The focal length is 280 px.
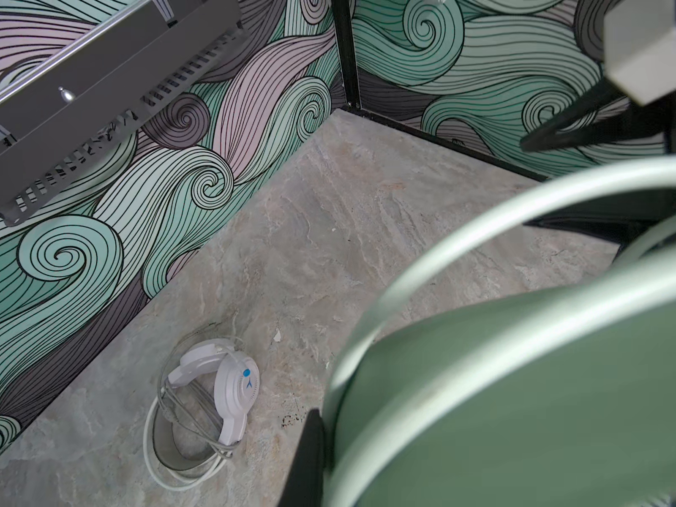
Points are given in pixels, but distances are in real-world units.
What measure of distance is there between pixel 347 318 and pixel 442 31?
578mm

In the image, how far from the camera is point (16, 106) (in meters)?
0.36

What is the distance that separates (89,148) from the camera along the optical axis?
346mm

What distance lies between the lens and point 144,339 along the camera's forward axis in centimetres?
60.5

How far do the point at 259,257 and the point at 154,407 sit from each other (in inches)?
12.98

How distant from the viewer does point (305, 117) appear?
79.6 centimetres

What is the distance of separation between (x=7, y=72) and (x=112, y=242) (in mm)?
283

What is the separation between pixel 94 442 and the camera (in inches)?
20.44

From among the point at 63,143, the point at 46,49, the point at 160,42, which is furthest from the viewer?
the point at 46,49

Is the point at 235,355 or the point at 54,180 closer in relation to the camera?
the point at 54,180

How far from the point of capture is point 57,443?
531 mm

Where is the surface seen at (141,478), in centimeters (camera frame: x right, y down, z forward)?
(-34.5, 36.9, 47.5)

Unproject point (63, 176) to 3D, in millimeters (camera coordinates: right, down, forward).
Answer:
(-335, -87, 336)

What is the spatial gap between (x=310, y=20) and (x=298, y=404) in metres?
0.77

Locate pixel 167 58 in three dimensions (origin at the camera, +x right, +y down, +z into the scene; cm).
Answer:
(-22.0, -23.4, 36.4)

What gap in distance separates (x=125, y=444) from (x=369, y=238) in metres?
0.60

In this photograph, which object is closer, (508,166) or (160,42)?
(160,42)

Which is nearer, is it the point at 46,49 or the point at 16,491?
the point at 46,49

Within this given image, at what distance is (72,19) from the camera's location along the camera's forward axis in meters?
0.39

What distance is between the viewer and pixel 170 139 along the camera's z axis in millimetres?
561

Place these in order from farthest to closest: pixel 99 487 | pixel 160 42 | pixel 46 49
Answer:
pixel 99 487, pixel 46 49, pixel 160 42

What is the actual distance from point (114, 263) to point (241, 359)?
36.2 centimetres

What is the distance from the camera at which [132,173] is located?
0.54m
